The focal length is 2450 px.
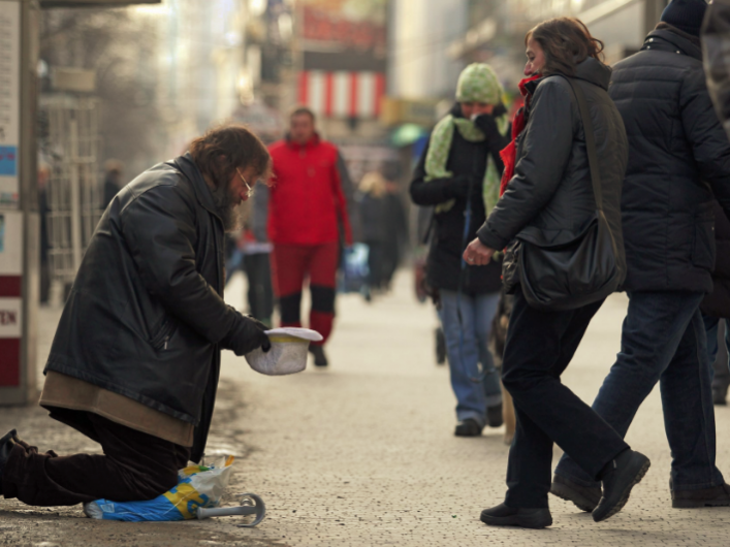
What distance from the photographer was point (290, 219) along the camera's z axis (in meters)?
18.7

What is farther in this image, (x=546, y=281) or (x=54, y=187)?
(x=54, y=187)

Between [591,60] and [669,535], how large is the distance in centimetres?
168

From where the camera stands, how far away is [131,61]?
225ft

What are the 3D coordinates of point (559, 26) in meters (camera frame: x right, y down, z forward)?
(0.68, -0.87, 8.64)

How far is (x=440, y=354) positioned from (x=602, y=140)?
36.7 feet

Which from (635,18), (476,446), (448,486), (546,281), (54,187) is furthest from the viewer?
(635,18)

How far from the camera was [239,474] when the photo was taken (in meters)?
10.8

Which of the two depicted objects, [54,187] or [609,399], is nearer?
[609,399]

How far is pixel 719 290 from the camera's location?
969cm

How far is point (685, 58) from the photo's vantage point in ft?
30.2

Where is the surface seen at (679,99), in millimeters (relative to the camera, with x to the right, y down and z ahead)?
(1157, -639, 9024)

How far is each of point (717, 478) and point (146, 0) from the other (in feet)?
22.4

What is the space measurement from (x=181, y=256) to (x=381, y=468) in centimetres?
327

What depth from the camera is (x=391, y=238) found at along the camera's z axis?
39442 millimetres

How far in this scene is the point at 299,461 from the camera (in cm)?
1155

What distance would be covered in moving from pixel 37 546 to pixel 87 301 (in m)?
1.03

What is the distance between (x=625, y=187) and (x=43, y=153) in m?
11.9

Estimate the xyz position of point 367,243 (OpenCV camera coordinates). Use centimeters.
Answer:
(3, -47, 3766)

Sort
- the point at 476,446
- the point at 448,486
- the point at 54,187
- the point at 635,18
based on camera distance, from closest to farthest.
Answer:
the point at 448,486 → the point at 476,446 → the point at 54,187 → the point at 635,18

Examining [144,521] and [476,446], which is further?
[476,446]

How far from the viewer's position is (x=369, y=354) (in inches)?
851

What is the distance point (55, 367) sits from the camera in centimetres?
835
